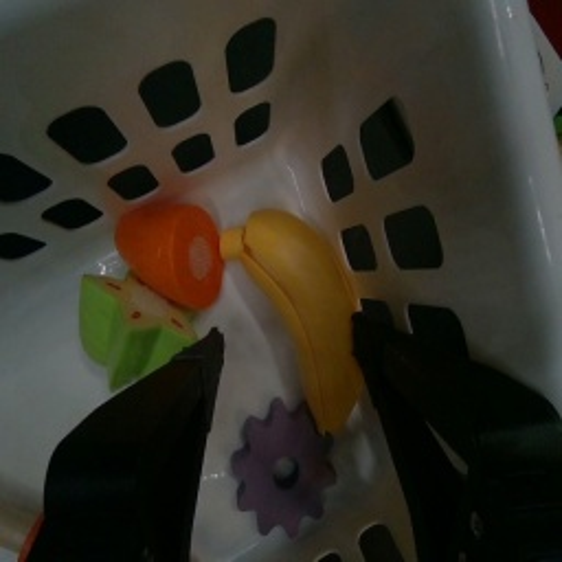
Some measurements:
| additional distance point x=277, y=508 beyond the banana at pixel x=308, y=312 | 0.024 m |
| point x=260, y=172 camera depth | 0.173 m |
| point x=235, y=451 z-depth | 0.182 m |
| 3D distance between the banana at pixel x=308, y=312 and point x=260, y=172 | 0.059 m |
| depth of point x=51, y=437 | 0.171 m |
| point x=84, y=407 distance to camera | 0.171 m |
